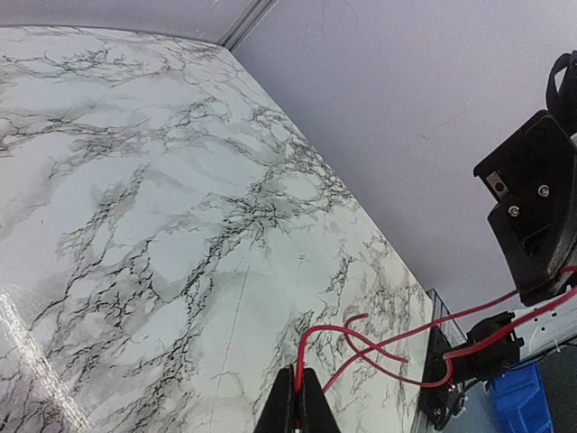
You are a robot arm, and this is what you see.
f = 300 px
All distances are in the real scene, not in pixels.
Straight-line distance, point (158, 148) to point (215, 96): 0.18 meters.
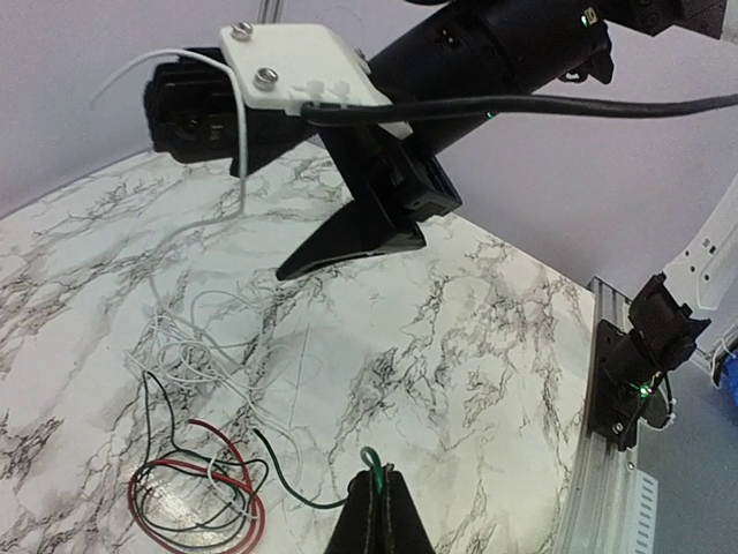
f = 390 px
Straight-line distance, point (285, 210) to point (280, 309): 0.17 meters.
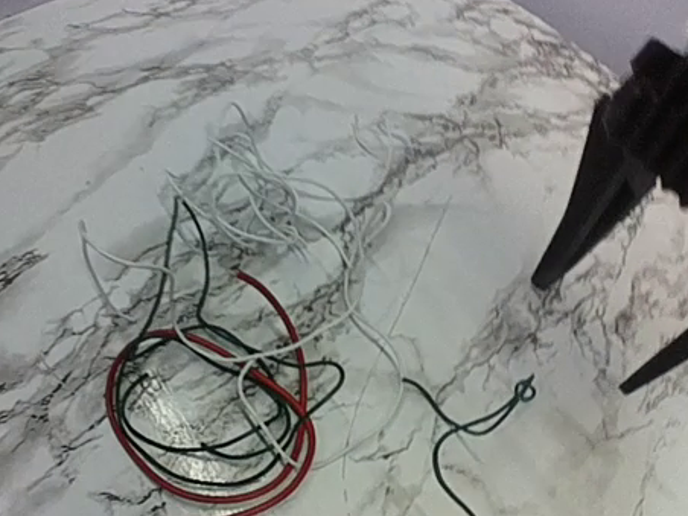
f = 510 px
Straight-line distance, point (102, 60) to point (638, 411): 0.44 meters.
